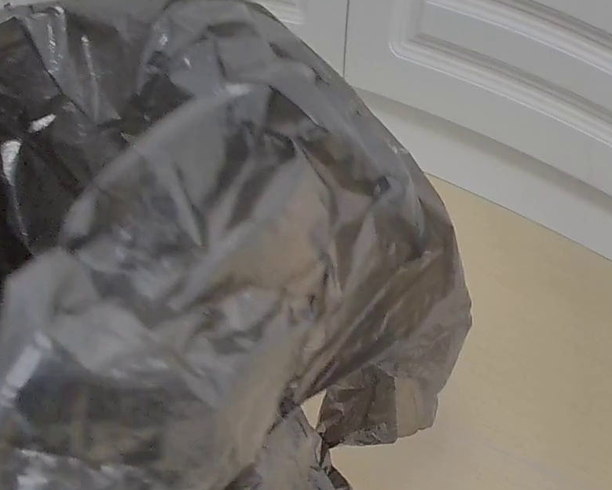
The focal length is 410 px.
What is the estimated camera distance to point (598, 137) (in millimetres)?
296

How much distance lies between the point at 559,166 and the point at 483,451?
0.887 ft

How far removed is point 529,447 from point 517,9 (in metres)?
0.349

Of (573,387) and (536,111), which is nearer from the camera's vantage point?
(573,387)

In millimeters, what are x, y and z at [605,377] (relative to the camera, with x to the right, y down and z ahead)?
(255, 107, 274)

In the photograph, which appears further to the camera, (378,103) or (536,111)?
(378,103)

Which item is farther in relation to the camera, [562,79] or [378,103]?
[378,103]

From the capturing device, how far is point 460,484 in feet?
0.775

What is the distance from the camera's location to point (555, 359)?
0.293 meters

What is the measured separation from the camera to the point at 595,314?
0.319m

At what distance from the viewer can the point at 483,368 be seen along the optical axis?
0.972ft

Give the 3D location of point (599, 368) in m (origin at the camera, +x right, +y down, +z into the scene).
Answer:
(0.253, 0.100, 0.281)

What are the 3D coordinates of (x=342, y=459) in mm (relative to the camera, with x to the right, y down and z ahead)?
(18, 148, 263)

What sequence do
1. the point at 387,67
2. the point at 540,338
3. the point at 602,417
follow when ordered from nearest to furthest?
1. the point at 602,417
2. the point at 540,338
3. the point at 387,67

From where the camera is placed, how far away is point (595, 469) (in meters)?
0.223

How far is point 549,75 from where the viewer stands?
0.298 m

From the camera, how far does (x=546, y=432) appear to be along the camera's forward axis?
251 millimetres

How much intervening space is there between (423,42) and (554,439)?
364 mm

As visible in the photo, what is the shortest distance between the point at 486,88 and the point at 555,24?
8.4 centimetres

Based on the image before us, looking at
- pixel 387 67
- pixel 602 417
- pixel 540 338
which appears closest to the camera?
pixel 602 417

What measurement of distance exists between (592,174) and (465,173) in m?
0.137

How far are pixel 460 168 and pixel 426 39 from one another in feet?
0.453

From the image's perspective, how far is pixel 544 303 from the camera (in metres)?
0.332
